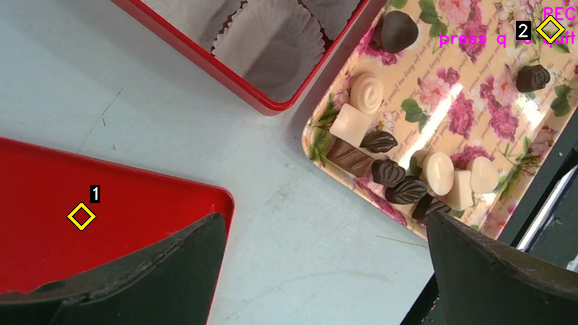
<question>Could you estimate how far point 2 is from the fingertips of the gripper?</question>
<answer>It measures 33.4 cm.</answer>
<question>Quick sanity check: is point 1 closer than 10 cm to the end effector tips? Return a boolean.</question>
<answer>false</answer>
